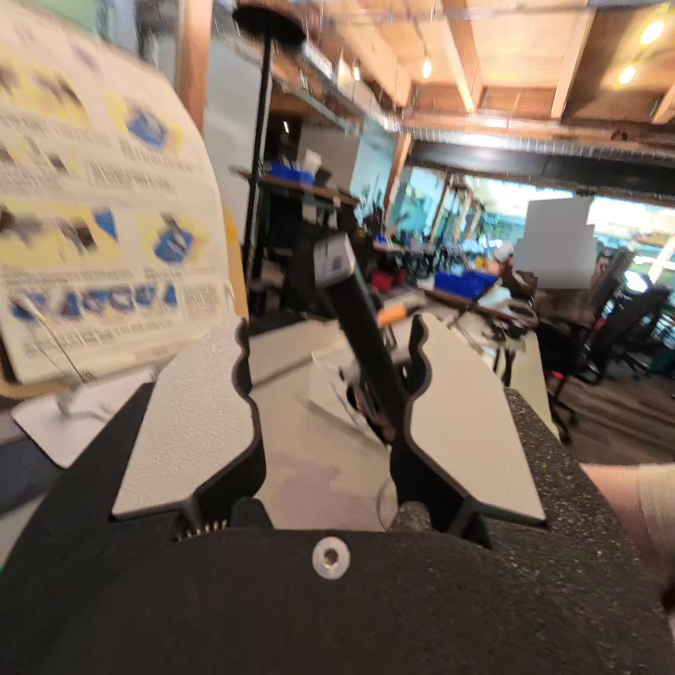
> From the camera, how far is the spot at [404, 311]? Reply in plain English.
Along the camera's viewing axis, the spot at [404, 311] is 0.218m out.
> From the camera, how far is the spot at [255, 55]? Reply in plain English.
Along the camera's viewing axis, the spot at [255, 55] is 4.424m out.
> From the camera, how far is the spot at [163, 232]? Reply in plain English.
Along the camera's viewing axis, the spot at [163, 232] is 0.420m out.
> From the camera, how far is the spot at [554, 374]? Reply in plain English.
Along the camera's viewing axis, the spot at [554, 374] is 2.565m out.
